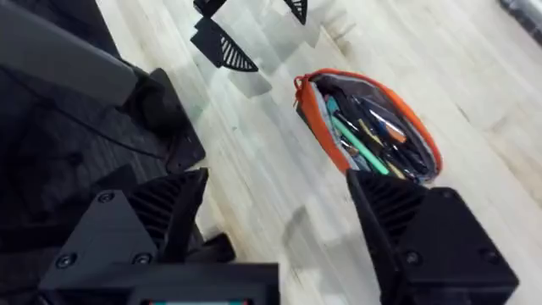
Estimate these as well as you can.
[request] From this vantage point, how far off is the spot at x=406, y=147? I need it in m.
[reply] 0.430 m
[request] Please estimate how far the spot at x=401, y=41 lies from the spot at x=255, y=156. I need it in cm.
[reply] 29.8 cm
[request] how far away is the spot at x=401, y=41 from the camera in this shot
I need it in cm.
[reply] 48.9 cm
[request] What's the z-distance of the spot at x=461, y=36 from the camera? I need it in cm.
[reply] 46.6 cm
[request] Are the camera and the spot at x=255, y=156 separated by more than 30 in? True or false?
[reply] False
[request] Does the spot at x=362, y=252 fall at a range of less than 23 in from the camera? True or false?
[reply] True
